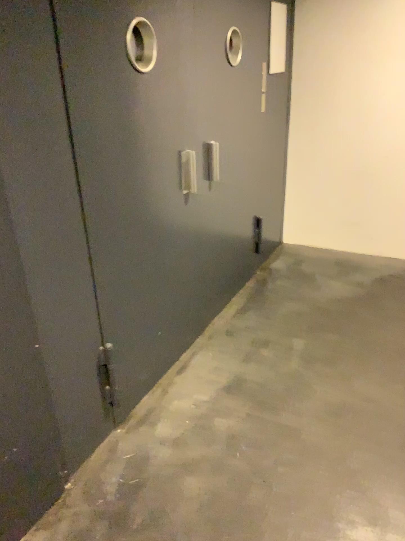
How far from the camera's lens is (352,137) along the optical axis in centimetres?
339

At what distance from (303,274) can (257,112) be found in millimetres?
1222

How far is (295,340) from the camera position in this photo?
2611mm

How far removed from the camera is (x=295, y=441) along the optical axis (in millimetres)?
1921

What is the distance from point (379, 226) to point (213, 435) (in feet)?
7.58

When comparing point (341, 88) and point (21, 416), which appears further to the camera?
point (341, 88)

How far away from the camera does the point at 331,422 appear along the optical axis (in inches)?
79.2

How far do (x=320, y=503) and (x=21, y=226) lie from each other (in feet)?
4.70

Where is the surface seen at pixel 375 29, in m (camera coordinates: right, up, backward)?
(1.18, 1.59, -3.06)

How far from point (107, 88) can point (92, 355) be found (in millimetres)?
1026

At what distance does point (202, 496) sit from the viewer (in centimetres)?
170

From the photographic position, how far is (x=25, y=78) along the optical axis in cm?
130

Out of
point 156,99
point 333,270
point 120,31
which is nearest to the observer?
point 120,31

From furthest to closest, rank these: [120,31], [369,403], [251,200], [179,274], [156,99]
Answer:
[251,200] > [179,274] > [369,403] > [156,99] > [120,31]

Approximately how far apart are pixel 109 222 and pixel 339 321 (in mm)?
1646

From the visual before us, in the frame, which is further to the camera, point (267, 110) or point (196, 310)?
point (267, 110)

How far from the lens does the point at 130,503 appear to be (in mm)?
1682

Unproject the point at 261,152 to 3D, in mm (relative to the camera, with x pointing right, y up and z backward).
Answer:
(431, 806, -3236)

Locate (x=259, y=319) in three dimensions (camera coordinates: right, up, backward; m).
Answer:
(0.36, -0.34, -2.83)

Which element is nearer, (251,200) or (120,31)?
(120,31)

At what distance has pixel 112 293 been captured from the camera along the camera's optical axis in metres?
1.87

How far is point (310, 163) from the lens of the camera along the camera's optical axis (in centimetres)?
362

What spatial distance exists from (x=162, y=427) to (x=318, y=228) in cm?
236
